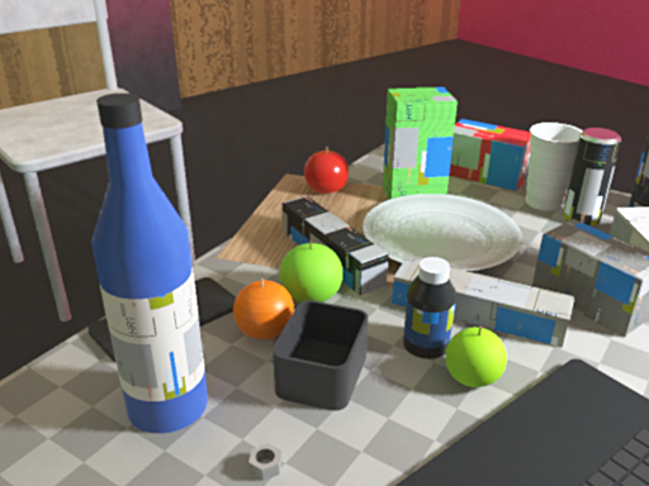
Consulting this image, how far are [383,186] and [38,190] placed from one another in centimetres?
93.9

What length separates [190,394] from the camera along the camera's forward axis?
1.949ft

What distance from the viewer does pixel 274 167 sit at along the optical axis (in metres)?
2.632

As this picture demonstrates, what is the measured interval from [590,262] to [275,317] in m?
0.354

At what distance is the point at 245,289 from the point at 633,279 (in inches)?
16.24

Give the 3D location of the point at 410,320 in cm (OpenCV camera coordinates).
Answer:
(8.9, 8.1, 67.9)

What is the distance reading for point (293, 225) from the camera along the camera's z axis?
886mm

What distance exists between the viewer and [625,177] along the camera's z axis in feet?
8.427

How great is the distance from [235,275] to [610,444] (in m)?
0.466

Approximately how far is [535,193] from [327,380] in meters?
0.525

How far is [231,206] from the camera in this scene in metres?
2.335

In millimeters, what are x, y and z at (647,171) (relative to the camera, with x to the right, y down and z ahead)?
(456, -101, 919)

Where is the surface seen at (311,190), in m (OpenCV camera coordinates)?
(-0.021, -0.083, 1.037)

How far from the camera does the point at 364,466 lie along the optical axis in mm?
567

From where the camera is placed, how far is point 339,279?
29.62 inches

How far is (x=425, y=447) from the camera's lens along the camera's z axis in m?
0.585

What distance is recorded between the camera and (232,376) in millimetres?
665
